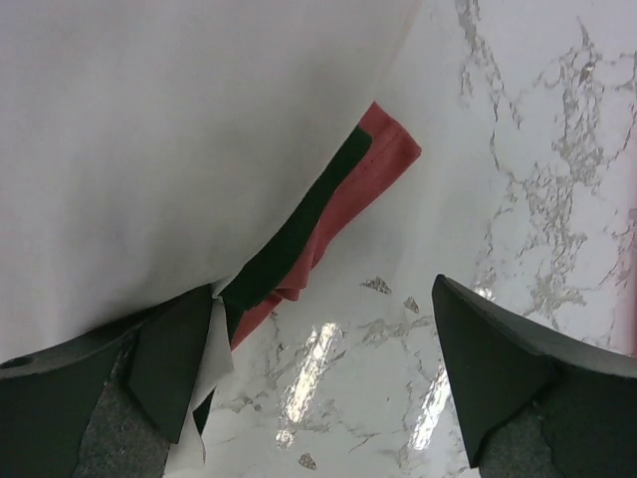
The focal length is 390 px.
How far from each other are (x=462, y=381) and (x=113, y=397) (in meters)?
0.095

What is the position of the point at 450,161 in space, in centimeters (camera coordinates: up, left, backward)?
(3.6, -5.7, -17.5)

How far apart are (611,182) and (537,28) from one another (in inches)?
3.31

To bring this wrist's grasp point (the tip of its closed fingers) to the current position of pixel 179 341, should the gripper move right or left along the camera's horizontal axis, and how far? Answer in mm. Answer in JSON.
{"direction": "left", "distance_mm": 42}

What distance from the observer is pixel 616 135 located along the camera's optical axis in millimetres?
189

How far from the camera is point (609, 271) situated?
201 mm

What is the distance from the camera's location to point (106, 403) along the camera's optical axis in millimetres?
79

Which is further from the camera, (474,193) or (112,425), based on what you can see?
(474,193)

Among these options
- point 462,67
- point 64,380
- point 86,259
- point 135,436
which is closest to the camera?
point 64,380

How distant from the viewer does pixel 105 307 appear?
0.111 meters

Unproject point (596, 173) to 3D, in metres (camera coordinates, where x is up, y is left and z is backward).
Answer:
(0.033, -0.135, -0.190)

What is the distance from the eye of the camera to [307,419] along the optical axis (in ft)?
0.596

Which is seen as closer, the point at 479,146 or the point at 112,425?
the point at 112,425

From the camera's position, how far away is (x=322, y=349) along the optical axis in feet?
0.583

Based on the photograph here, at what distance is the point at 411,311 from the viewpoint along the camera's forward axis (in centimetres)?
18.3

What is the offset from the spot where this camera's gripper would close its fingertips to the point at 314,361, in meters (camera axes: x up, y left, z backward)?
(-0.037, 0.003, -0.028)

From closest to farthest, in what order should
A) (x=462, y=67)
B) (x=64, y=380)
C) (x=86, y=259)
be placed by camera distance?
(x=64, y=380) → (x=86, y=259) → (x=462, y=67)

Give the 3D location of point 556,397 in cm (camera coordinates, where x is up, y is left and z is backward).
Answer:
(-2.9, -4.2, -7.0)

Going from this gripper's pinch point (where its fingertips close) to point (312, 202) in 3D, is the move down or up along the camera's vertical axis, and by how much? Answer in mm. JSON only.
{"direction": "up", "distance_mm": 33}

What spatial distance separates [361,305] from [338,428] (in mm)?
62

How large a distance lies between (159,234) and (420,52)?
0.424 ft

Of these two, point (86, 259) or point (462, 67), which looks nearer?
point (86, 259)

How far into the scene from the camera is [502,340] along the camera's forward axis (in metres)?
0.091

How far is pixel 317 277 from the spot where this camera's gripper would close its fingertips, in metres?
0.023

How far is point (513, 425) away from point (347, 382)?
0.104m

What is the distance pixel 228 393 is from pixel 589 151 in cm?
20.5

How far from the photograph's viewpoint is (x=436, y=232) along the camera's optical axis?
17.9 centimetres
